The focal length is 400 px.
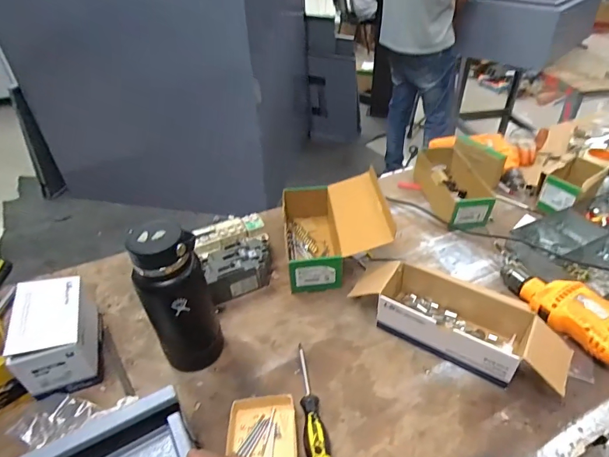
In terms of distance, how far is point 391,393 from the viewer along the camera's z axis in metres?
0.584

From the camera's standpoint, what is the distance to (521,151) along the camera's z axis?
1063 mm

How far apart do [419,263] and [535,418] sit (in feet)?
1.097

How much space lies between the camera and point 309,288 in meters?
0.740

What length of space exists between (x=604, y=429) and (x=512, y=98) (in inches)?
88.00

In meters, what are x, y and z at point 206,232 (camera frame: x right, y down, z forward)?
(-0.191, 0.008, 0.797)

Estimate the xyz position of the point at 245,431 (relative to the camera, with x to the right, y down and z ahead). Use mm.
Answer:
(-82, 284, 565)

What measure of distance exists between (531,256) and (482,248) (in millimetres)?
94

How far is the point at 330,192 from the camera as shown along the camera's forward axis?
84.6 cm

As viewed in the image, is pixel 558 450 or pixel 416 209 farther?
pixel 416 209

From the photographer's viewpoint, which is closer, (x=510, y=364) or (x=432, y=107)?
(x=510, y=364)

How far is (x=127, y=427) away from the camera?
47.8 cm

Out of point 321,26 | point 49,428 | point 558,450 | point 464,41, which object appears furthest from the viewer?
point 321,26

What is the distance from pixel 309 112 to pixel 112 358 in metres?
2.051

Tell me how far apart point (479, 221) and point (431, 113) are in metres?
1.133

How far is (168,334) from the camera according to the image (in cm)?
60.5

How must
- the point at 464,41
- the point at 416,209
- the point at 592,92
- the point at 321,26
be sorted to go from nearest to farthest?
the point at 416,209
the point at 592,92
the point at 464,41
the point at 321,26

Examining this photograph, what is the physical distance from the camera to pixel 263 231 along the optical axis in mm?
817

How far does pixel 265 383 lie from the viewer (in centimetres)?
60.9

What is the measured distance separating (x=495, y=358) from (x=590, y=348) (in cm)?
16.2

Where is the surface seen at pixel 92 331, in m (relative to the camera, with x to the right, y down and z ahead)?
(-0.314, 0.154, 0.618)

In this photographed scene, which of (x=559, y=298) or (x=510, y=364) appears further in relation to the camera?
(x=559, y=298)

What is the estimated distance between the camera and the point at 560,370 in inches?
21.47
